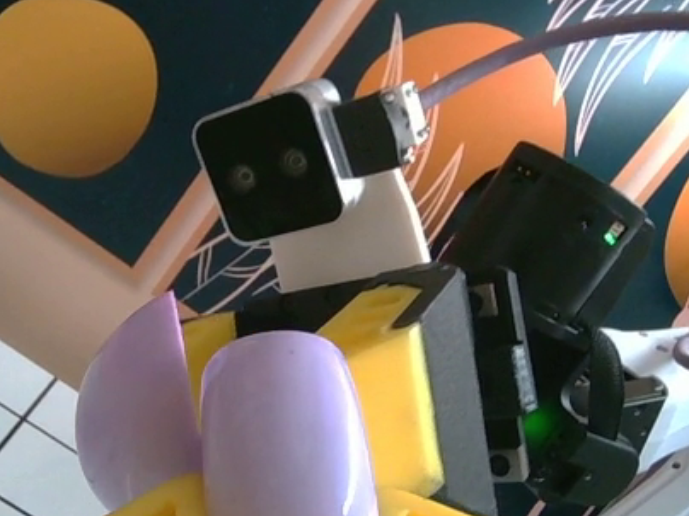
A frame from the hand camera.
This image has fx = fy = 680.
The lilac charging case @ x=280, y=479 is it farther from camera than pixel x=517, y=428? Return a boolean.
false
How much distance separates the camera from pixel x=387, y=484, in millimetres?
125 millimetres
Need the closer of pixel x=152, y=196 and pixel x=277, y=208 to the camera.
pixel x=277, y=208
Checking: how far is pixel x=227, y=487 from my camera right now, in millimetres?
73 millimetres
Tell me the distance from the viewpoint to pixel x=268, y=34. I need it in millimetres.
662 millimetres
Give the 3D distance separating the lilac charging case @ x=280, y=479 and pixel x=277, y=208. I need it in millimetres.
139 millimetres
